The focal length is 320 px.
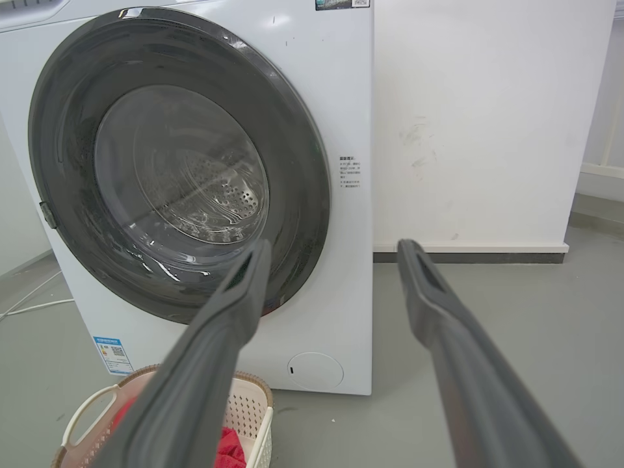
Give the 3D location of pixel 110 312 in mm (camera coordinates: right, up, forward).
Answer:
(-413, -162, 675)

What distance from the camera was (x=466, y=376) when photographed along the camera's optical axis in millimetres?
66

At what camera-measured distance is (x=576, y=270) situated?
40.62 inches

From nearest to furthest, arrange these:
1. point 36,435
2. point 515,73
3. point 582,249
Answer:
point 36,435 < point 515,73 < point 582,249

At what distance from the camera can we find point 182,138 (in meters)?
0.516

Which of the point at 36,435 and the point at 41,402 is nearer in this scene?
the point at 36,435

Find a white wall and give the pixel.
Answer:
(486, 130)

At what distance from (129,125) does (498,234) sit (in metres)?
1.095

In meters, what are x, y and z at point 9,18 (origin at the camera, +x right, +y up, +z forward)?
(-0.436, 0.310, 0.452)

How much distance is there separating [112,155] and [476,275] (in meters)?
1.064

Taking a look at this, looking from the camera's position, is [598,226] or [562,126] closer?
[562,126]

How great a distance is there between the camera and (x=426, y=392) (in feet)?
2.255

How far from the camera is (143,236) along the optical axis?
608 millimetres

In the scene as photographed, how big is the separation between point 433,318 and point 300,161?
0.368 meters

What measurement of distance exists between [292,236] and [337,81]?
220 mm

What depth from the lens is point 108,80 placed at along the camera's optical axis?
45.2 cm

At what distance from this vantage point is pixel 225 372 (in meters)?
0.079

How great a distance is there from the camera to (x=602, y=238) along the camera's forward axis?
119.5 centimetres
